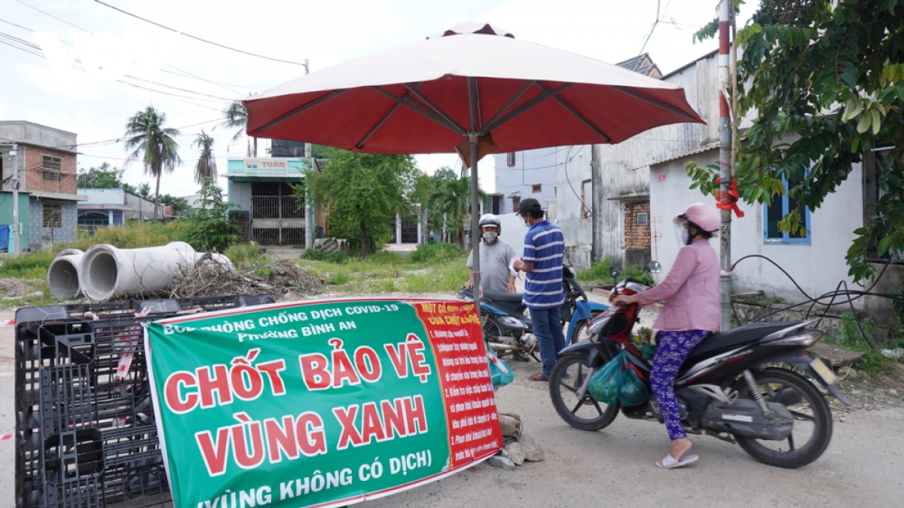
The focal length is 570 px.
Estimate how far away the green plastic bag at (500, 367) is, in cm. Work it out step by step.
Opposite edges: (490, 349), (498, 388)
True size ≈ 29.2 cm
Size in the image = √((498 - 490)² + (388 - 349)²) = 40 px
Distance from the camera = focal length · true size / size in the image = 570 · 29.2 / 40 = 416.1 cm
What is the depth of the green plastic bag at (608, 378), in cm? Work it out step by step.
Opposite edges: (619, 352), (609, 404)
True size ≈ 37.9 cm
Size in the image = √((619 - 609)² + (404 - 352)²) = 53 px
Distance from the camera = focal length · true size / size in the image = 570 · 37.9 / 53 = 407.6 cm
